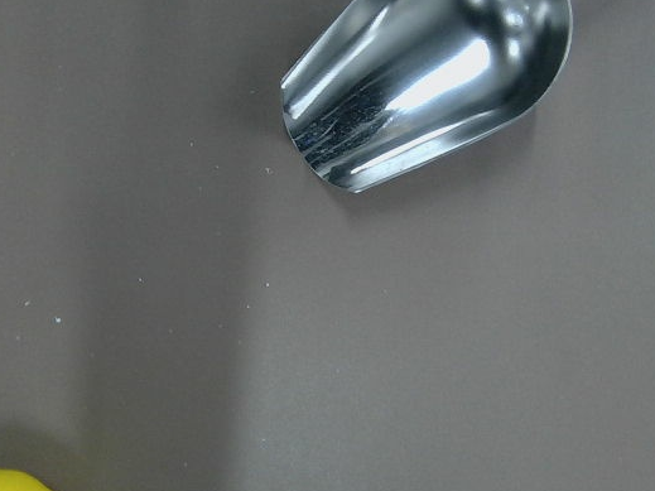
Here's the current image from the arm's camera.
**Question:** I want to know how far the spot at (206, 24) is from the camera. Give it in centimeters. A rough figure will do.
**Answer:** I'd say 31cm.

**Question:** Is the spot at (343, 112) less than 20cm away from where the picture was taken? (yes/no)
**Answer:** no

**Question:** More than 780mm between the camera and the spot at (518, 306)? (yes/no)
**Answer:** no

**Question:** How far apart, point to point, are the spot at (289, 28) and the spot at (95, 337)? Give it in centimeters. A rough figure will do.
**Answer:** Just about 20cm.

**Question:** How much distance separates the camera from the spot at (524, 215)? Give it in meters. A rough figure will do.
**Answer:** That's 0.32m.

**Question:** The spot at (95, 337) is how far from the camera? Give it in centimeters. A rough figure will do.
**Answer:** 33cm, roughly.

